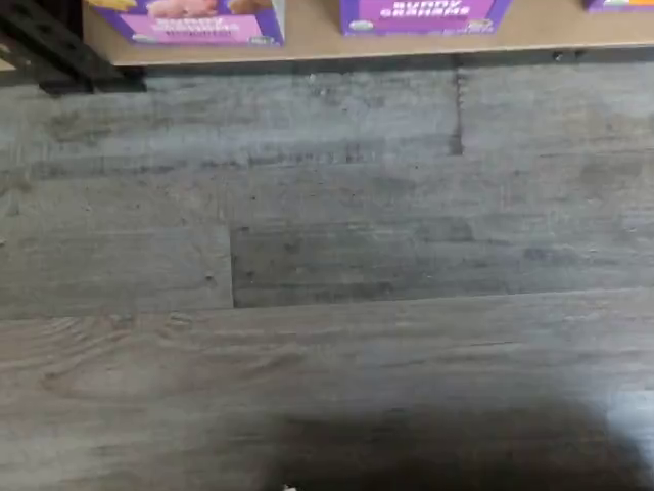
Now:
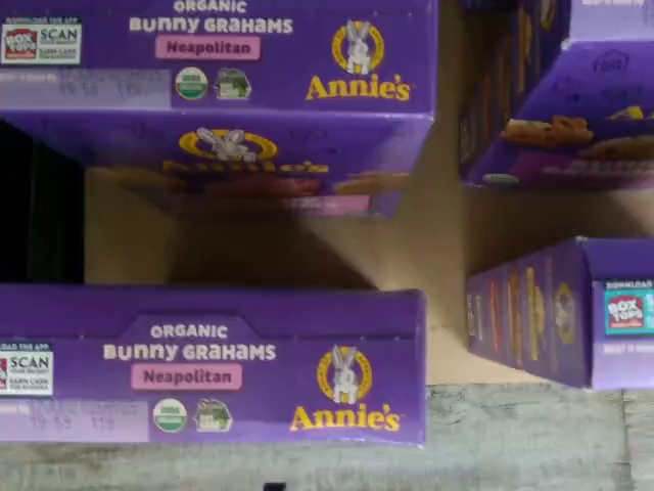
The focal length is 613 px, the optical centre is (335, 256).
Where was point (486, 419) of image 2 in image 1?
[364, 108]
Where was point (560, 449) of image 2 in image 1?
[414, 127]
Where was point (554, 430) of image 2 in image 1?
[410, 114]
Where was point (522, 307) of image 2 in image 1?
out of view
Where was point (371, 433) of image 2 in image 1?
out of view
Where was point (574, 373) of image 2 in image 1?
out of view
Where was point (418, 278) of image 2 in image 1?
out of view
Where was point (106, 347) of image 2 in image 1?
out of view
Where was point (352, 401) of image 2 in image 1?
out of view
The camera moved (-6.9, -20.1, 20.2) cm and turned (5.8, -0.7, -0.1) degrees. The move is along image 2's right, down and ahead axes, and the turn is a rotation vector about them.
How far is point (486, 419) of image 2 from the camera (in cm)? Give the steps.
In image 1: (364, 108)
Lens distortion: small
Without the rotation = (364, 108) rotated by (-5.8, 0.7, 0.1) degrees = (371, 172)
Parallax in y = 172 − 419 = -247 px
Pixels from centre = 172 − 256 = -84 px
Depth = (focal length × move down − pixels from centre × move ahead) / parallax = (613 × (-20.1) − (-84) × 20.2) / (-247) = (-12321.3 − (-1696.8)) / (-247) = -10624.5 / (-247) = 43.0 cm
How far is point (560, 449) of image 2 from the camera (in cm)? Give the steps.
In image 1: (414, 127)
Lens distortion: small
Without the rotation = (414, 127) rotated by (-5.8, 0.7, 0.1) degrees = (420, 191)
Parallax in y = 191 − 449 = -258 px
Pixels from centre = 191 − 256 = -65 px
Depth = (focal length × move down − pixels from centre × move ahead) / parallax = (613 × (-20.1) − (-65) × 20.2) / (-258) = (-12321.3 − (-1313)) / (-258) = -11008.3 / (-258) = 42.7 cm
